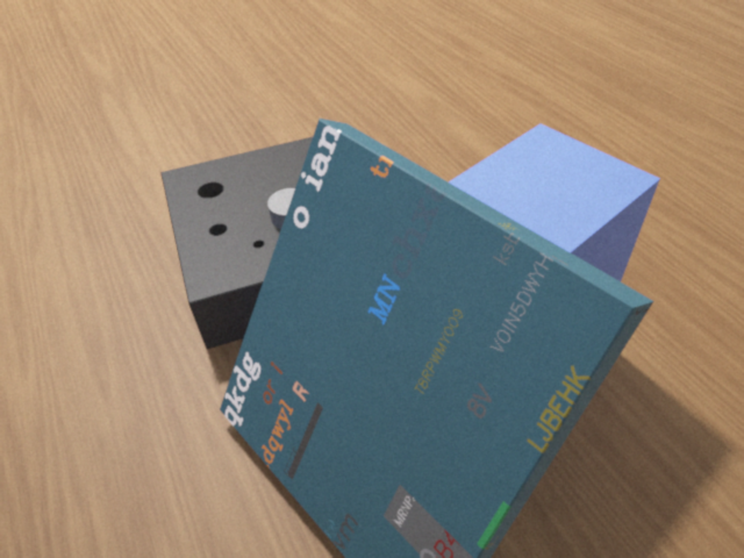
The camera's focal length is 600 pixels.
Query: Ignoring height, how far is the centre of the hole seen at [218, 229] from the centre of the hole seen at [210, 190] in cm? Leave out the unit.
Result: 2.9
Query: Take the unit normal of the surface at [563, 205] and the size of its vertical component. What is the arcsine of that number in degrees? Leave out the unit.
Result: 90
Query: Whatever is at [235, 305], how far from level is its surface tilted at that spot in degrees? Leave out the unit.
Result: 90
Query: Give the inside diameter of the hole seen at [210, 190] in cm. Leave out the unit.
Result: 1.2
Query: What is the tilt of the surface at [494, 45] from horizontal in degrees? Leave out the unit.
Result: 0
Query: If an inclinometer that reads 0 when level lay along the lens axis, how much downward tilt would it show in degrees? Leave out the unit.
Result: 46
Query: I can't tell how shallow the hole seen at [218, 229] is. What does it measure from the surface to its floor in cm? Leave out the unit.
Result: 0.5
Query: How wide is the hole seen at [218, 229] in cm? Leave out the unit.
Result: 0.8
